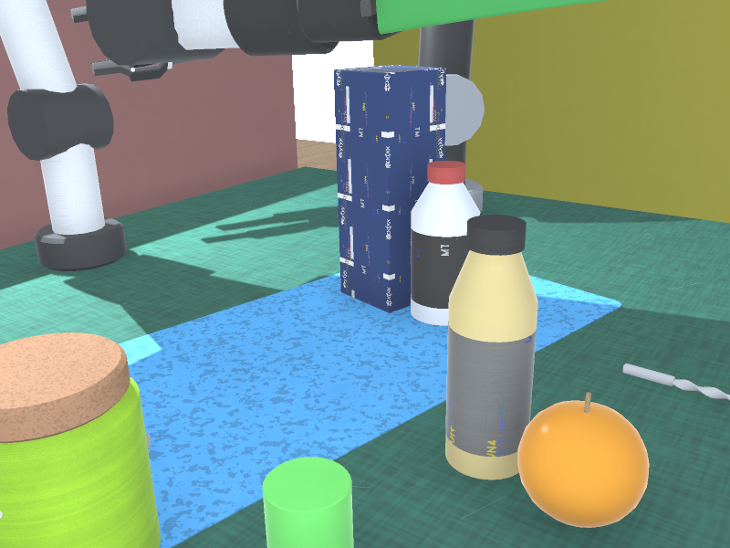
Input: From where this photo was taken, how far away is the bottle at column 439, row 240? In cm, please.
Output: approx. 55.8 centimeters
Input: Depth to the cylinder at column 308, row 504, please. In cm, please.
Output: approx. 30.9 centimeters
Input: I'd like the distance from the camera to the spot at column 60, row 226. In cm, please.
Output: approx. 73.0 centimeters
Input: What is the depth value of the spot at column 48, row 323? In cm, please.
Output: approx. 60.5 centimeters
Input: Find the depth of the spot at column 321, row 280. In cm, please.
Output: approx. 68.7 centimeters
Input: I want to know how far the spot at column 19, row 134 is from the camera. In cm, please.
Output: approx. 70.2 centimeters
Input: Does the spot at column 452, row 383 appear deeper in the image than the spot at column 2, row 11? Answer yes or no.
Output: no
